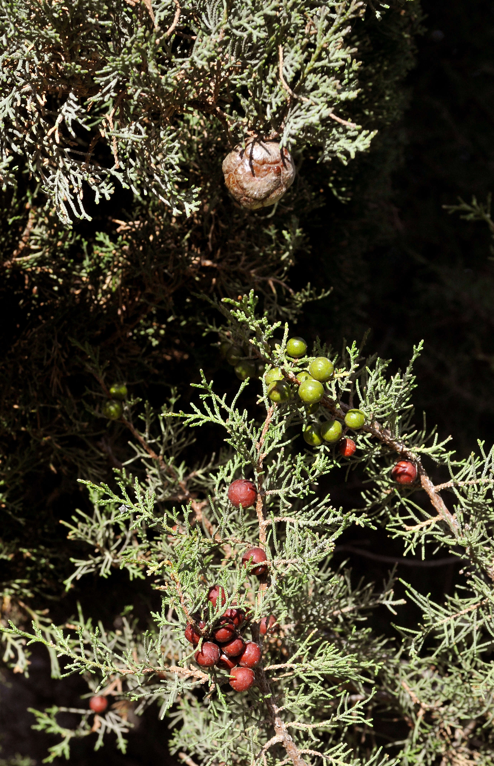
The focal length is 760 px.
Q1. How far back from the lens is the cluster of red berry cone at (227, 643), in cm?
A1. 29.2cm

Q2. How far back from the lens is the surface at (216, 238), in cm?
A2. 38.5cm

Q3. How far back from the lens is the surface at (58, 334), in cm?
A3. 37.7cm

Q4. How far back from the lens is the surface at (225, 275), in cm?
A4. 38.0cm

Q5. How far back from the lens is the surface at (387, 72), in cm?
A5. 40.4cm

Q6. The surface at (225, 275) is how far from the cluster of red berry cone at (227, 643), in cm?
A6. 17.7cm

